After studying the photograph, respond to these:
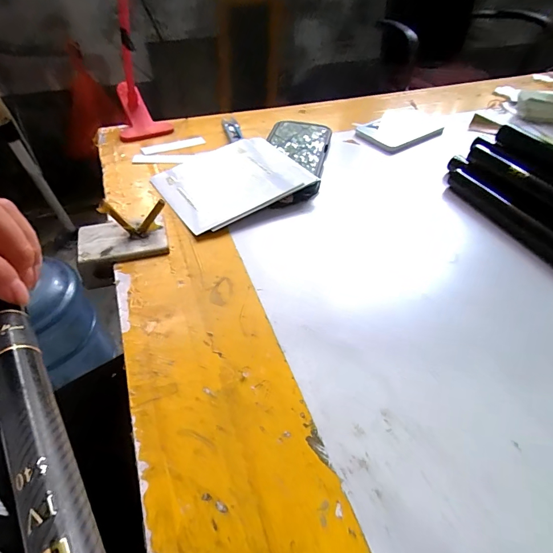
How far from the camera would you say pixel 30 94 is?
1.241 metres

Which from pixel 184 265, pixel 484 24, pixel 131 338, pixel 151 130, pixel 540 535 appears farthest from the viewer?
pixel 484 24

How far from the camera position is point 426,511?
210 millimetres

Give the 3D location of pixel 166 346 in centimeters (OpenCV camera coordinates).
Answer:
(-8.4, 5.4, 27.9)

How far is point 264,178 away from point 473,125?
336mm

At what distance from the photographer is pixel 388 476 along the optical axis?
223mm

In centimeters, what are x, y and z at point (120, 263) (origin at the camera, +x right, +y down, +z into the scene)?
(-14.4, -1.2, 33.5)

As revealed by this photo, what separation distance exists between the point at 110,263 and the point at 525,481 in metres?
0.352

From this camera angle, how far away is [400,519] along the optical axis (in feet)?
0.682

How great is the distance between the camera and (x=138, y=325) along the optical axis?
0.957 feet

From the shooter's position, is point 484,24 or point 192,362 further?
point 484,24

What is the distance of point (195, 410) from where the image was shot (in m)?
0.247

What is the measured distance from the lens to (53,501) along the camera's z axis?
0.122m

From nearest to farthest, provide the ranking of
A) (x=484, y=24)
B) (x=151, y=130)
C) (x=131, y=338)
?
(x=131, y=338)
(x=151, y=130)
(x=484, y=24)

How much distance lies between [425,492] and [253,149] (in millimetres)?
401

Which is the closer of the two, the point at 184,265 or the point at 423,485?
the point at 423,485

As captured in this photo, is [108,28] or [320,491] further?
[108,28]

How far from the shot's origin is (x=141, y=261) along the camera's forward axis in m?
0.339

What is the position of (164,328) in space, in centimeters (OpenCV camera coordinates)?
(-8.9, 4.1, 29.0)

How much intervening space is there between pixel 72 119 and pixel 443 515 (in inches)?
60.41

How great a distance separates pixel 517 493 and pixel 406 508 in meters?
0.069

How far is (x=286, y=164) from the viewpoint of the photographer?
43.6 cm

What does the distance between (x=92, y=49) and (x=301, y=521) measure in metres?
1.509
